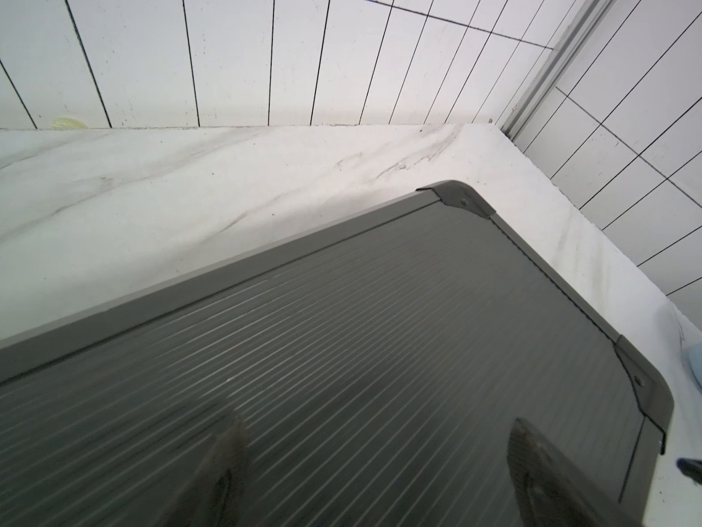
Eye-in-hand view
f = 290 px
Q1. If I'm looking through this camera, how far away is the spot at <525, 82> (cm)? Answer in JSON.
A1. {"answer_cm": 53.5}

Q2. If I'm looking through this camera, how far away is the spot at <422, 102> (cm)? Answer in JSON.
A2. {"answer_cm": 45.6}

Q3. If I'm looking through this camera, how far away is the spot at <504, 139> (cm)? Answer in JSON.
A3. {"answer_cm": 54.5}

Q4. If I'm looking through this camera, how far away is the spot at <345, 200> (cm)? Answer in JSON.
A4. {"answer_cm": 32.2}

